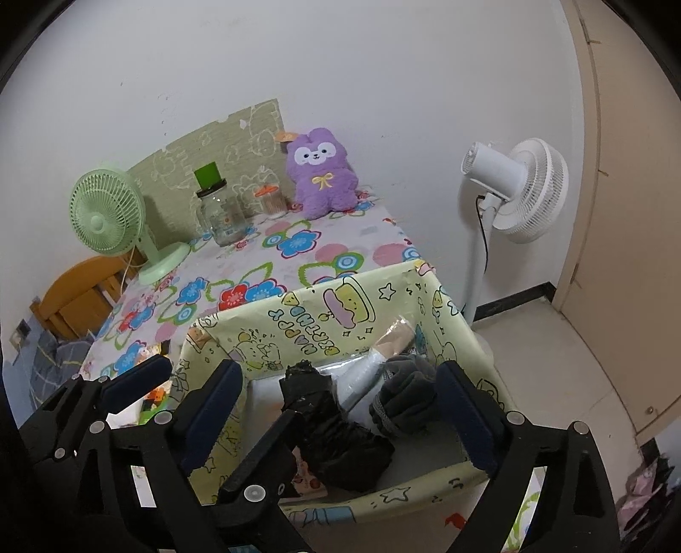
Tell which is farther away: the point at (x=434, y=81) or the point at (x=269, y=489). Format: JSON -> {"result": "point at (x=434, y=81)"}
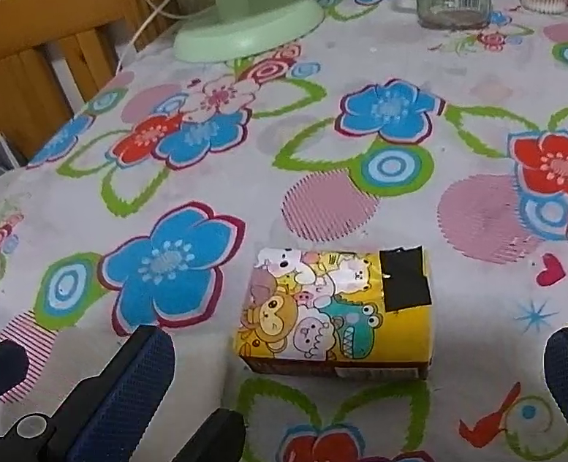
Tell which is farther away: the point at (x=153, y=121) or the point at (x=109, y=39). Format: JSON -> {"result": "point at (x=109, y=39)"}
